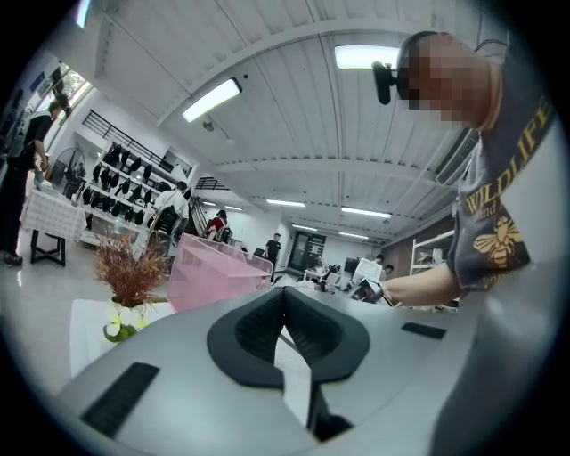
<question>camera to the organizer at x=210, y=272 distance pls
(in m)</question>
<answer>about 0.33 meters</answer>
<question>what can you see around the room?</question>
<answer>A pink translucent bin, a potted plant with reddish-brown foliage, a fan, racks of dark items, tables, ceiling lights and several people.</answer>
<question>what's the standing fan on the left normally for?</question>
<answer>Moving air to cool people</answer>
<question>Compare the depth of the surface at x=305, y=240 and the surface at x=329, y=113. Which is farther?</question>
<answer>the surface at x=305, y=240</answer>
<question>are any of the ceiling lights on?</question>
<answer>Yes, several are lit.</answer>
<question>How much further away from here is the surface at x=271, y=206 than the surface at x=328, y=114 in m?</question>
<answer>about 3.70 meters</answer>
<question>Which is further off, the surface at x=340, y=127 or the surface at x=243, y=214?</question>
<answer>the surface at x=243, y=214</answer>
